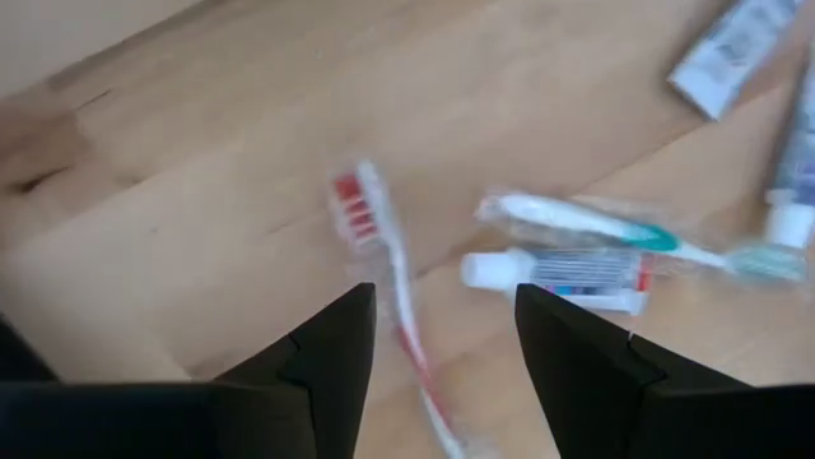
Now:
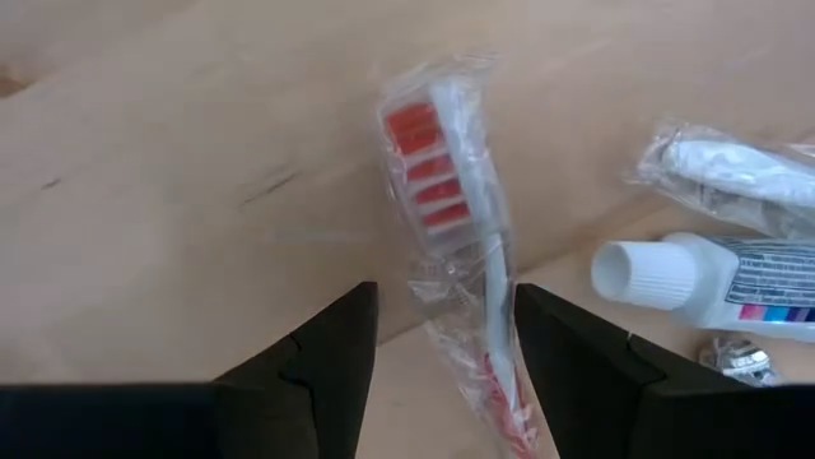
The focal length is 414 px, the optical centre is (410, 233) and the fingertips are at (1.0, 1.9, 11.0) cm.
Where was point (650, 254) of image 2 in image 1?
[487, 260]
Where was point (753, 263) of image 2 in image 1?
[546, 262]
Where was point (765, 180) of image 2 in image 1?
[556, 218]
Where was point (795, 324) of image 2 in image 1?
[577, 299]
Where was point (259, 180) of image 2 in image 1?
[269, 223]
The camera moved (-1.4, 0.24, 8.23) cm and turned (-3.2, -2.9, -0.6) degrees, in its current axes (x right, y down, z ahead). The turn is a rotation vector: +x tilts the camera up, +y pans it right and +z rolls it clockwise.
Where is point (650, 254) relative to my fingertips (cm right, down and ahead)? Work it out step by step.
Match in image 1: (487, 260)
Lens distortion: small
With the camera's turn undone = (487, 260) rotated by (3.2, 2.9, 0.6) degrees = (509, 238)
Shift in x = 509 − 650 = -141 px
Pixels from centre = 509 − 410 = 99 px
Depth = (focal length × move right − pixels from centre × move ahead) ÷ shift = (414 × (-1.4) − 99 × 8.23) ÷ (-141) = (-579.6 − 814.77) ÷ (-141) = -1394.37 ÷ (-141) = 9.9 cm
Right of the camera = (x − centre x) × depth ÷ focal length = (650 − 410) × 9.9 ÷ 414 = 5.7 cm
Down from the camera = (y − centre y) × depth ÷ focal length = (254 − 233) × 9.9 ÷ 414 = 0.5 cm
From the fingertips = (right, down, depth) − fingertips = (5.7, 0.5, 9.9) − (1.0, 1.9, 11.0) = (4.7, -1.4, -1.1) cm
If I closed now, would that point be between the fingertips? maybe
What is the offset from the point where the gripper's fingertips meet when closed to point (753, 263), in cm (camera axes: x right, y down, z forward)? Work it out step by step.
Match in image 1: (546, 262)
Lens distortion: small
With the camera's turn undone = (546, 262) rotated by (3.2, 2.9, 0.6) degrees = (569, 241)
Shift in x = 569 − 753 = -184 px
Pixels from centre = 569 − 410 = 159 px
Depth = (focal length × move right − pixels from centre × move ahead) ÷ shift = (414 × (-1.4) − 159 × 8.23) ÷ (-184) = (-579.6 − 1308.57) ÷ (-184) = -1888.17 ÷ (-184) = 10.3 cm
Right of the camera = (x − centre x) × depth ÷ focal length = (753 − 410) × 10.3 ÷ 414 = 8.5 cm
Down from the camera = (y − centre y) × depth ÷ focal length = (263 − 233) × 10.3 ÷ 414 = 0.7 cm
From the fingertips = (right, down, depth) − fingertips = (8.5, 0.7, 10.3) − (1.0, 1.9, 11.0) = (7.5, -1.2, -0.7) cm
If I closed now, would that point be between the fingertips? no
